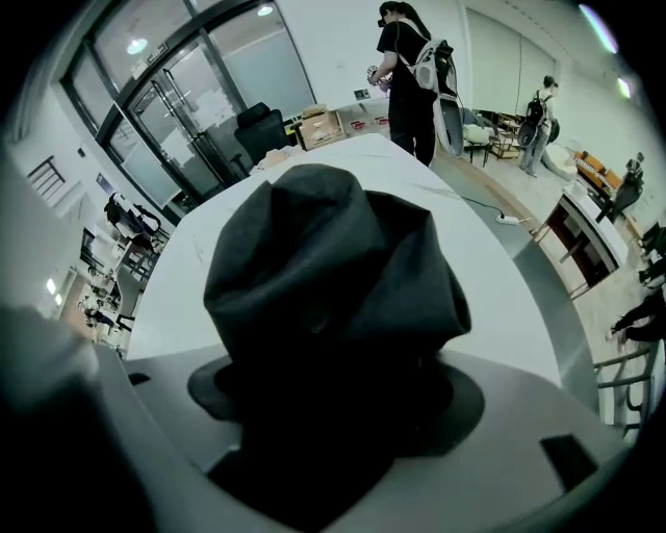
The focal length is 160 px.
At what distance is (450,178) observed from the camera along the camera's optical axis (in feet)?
4.199

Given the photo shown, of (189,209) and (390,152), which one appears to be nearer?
(390,152)

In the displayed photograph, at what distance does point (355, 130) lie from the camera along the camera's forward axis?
1.406 metres

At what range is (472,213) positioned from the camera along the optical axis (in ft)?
0.497

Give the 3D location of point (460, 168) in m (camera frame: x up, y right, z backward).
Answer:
(1.094, 1.458, -1.321)

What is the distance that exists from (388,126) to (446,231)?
1.907 metres

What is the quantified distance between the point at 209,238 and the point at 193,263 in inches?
2.51

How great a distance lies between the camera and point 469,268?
4.85 inches

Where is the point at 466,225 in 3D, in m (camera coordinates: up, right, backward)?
(0.045, 0.156, -0.147)

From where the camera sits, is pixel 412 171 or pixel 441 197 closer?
pixel 441 197

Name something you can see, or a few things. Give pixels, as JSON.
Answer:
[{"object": "umbrella", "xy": [333, 282]}]

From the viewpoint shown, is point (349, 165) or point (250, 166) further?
point (250, 166)

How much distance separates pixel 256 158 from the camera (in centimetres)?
141.2

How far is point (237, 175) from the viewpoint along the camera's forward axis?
88.61 inches

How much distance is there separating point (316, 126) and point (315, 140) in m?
0.251

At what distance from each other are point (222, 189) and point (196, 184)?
54.2 centimetres

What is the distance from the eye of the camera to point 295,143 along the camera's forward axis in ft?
4.862

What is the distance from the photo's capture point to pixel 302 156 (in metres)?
0.370
